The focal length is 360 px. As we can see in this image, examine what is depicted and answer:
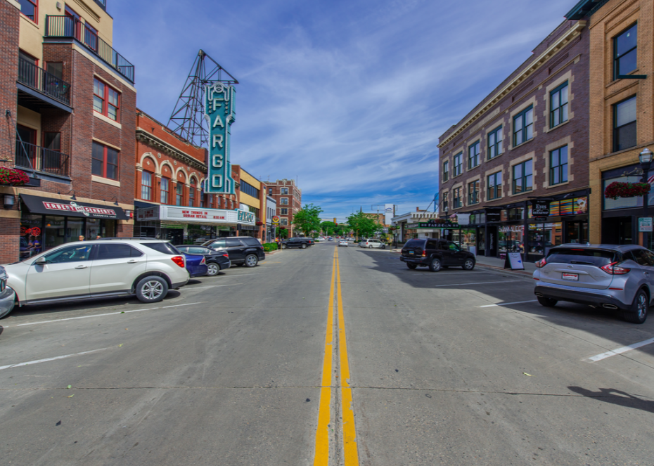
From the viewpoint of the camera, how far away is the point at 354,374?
4.44 meters

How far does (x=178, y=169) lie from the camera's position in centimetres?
2831

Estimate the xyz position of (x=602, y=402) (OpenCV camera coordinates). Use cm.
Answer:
(295, 181, 376)

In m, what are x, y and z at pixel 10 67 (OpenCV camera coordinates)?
(-11.76, -6.17, 13.39)

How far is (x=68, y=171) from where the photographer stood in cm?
1622

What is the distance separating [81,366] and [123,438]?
7.57 feet

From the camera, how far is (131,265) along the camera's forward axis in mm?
9116

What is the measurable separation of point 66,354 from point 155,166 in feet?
73.4

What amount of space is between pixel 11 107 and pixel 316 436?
1679cm

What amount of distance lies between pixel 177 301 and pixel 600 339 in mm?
9432

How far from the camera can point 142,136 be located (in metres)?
23.3

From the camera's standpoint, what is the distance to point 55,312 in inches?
328

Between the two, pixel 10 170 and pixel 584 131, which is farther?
pixel 584 131

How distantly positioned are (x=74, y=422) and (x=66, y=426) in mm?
81

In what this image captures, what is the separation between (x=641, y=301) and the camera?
7229 millimetres

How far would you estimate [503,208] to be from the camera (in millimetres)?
24890

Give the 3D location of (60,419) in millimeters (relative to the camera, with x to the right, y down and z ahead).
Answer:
(-2560, 1797, 3460)

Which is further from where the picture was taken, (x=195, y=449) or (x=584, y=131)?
(x=584, y=131)

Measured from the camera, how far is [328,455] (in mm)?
2832

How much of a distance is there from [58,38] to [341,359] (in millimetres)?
20009

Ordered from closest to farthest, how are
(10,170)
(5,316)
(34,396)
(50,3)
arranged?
(34,396), (5,316), (10,170), (50,3)

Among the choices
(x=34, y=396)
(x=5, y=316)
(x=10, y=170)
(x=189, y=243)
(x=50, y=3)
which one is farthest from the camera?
(x=189, y=243)

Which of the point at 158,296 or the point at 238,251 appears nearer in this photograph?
the point at 158,296
